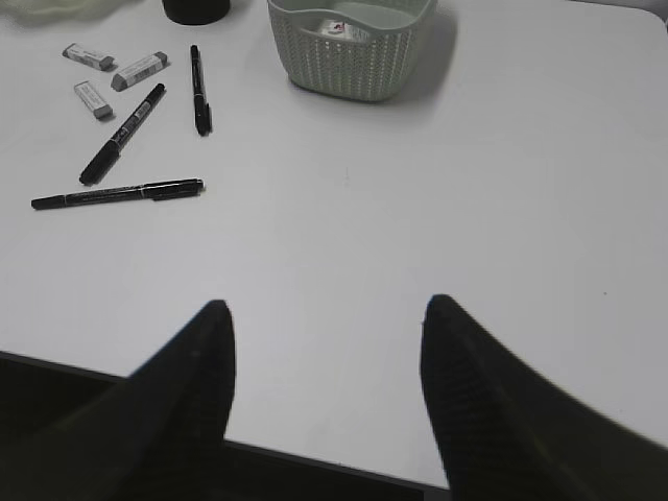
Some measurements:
1. Which way should the end effector shift to line up with the black pen at [108, 156], left or right?
left
2. Vertical misalignment, gripper frame, to the basket at [353, 49]: how much and which way? I need it in cm. Round it. Positive means up.
+3
3. How far in the gripper's pointing direction does the basket at [353, 49] lie beyond the fingertips? I need it in cm. Round it.
38
4. How far must the end effector move forward until its tips are level with the black pen at [108, 156]? I need it in cm. Round it.
35
